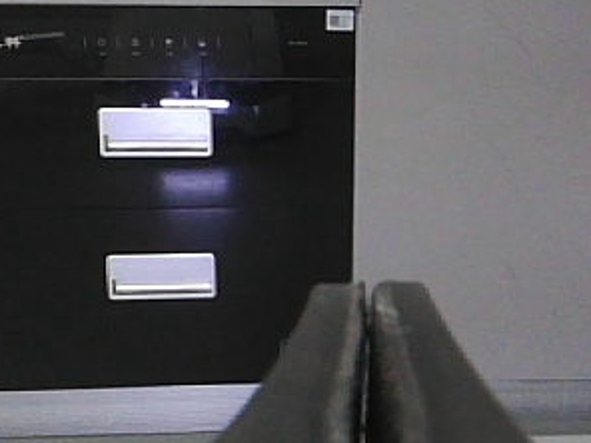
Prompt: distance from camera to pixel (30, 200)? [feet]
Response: 4.9

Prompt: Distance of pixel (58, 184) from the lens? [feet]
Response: 4.9

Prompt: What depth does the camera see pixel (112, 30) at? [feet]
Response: 4.6

